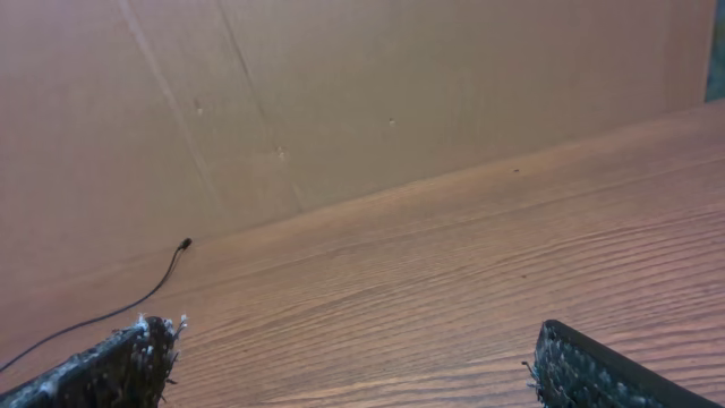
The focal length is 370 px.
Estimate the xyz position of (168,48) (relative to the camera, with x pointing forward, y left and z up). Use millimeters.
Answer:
(554, 290, 235)

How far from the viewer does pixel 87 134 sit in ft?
2.02

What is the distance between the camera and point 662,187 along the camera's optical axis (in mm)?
406

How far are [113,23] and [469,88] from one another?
0.54 m

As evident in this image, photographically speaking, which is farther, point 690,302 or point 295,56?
point 295,56

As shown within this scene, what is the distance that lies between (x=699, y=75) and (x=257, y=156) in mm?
692

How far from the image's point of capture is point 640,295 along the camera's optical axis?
0.29 m

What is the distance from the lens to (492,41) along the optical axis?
53.2 centimetres

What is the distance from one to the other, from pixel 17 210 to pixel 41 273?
5.67 inches

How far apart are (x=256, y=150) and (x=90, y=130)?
0.28 m

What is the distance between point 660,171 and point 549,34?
0.24 metres

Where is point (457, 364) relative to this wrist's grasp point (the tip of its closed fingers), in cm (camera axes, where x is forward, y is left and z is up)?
(19.6, -7.8, -9.4)

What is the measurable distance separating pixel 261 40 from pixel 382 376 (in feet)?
1.58

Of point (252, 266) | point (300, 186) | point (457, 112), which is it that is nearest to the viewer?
point (252, 266)

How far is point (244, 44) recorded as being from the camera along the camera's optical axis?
548mm

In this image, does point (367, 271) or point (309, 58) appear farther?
point (309, 58)

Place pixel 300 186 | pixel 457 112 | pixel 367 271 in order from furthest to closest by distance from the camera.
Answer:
pixel 300 186 → pixel 457 112 → pixel 367 271

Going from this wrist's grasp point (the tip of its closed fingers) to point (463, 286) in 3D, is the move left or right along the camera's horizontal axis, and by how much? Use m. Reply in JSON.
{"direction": "right", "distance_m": 0.105}

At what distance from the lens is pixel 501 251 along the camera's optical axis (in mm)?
397

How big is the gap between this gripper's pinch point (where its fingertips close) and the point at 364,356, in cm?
25.4

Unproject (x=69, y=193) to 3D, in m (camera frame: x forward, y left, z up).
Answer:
(0.662, 0.527, 0.017)

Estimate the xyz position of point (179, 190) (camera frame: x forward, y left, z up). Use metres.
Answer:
(0.653, 0.321, 0.021)

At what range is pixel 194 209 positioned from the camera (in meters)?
0.67

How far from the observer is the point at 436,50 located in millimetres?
540

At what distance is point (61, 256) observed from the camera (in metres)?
0.72

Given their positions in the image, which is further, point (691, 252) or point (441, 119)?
point (441, 119)

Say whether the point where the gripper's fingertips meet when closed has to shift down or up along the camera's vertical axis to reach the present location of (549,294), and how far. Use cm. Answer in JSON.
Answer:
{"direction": "down", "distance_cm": 4.6}
